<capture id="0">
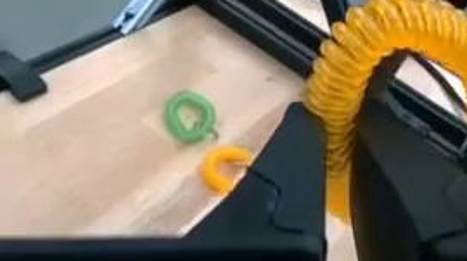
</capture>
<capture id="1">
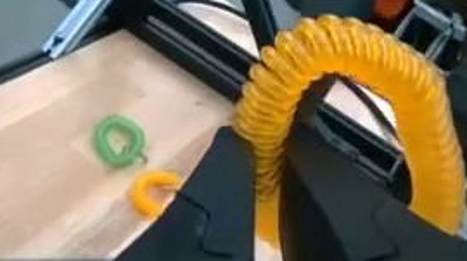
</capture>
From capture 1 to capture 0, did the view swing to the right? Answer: no
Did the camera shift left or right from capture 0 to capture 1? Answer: right
